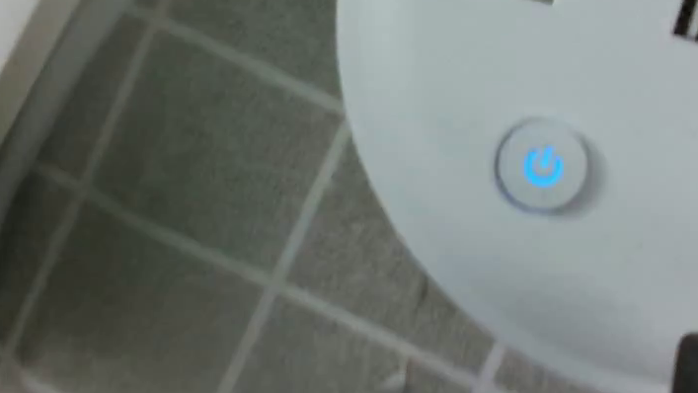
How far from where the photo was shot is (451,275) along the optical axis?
0.160 m

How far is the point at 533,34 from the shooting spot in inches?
6.11

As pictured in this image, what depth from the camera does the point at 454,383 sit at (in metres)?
0.188

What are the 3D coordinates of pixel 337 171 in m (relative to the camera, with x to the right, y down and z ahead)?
(-0.002, -0.005, 0.189)

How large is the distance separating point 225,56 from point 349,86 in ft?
0.125

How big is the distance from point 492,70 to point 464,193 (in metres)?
0.022

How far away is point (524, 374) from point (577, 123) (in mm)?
59

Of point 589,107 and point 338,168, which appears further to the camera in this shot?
point 338,168

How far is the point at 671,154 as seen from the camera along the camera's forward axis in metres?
0.153

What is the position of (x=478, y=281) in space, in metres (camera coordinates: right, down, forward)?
(0.023, 0.015, 0.159)

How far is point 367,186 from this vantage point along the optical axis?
0.619 ft

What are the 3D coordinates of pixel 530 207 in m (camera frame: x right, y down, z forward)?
(0.031, 0.002, 0.154)

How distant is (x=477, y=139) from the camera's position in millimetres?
156

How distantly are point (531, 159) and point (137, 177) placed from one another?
0.086 meters

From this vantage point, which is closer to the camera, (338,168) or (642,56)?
(642,56)

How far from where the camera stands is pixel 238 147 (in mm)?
191

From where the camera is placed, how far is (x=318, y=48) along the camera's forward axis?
19.0 cm

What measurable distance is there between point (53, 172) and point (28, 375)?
0.044 m

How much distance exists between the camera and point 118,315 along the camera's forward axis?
194 mm

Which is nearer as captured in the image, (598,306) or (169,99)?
(598,306)

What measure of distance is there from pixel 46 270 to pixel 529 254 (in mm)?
104
